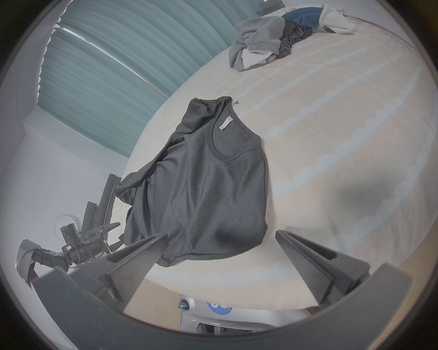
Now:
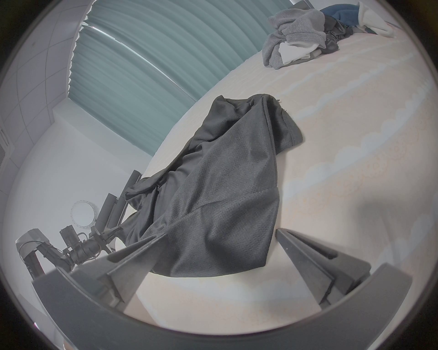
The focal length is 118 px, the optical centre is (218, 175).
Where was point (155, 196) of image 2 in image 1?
[145, 187]
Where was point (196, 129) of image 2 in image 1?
[176, 125]
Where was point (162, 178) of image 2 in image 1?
[151, 170]
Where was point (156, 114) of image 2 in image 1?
[127, 113]
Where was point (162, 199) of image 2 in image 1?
[154, 186]
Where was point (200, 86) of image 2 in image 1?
[170, 81]
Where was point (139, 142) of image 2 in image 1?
[111, 144]
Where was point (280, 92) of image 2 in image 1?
[239, 94]
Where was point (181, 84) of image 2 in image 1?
[152, 81]
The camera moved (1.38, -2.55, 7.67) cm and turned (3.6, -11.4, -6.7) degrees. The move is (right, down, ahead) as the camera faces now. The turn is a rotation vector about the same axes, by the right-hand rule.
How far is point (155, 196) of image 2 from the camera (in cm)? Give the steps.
Same point in image 1: (145, 187)
Lens distortion: too large to triangulate
Estimated depth ≈ 31.2 cm
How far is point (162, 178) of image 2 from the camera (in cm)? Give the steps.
Same point in image 1: (151, 170)
Lens distortion: too large to triangulate
Estimated depth ≈ 31.9 cm
